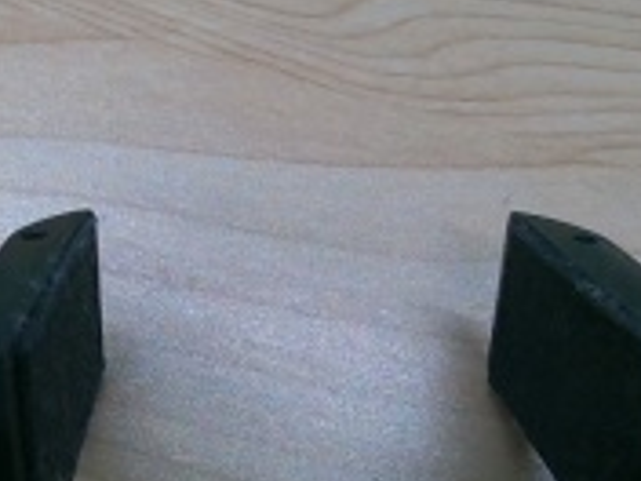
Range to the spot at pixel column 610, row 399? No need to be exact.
7 centimeters

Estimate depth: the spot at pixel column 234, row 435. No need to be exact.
10 centimeters

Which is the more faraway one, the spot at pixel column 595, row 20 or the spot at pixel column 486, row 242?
The spot at pixel column 595, row 20

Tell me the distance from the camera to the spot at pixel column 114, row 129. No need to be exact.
12 centimeters

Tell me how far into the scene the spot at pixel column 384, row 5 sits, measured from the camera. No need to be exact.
14 centimeters

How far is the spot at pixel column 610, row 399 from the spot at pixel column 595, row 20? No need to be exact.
9 centimeters

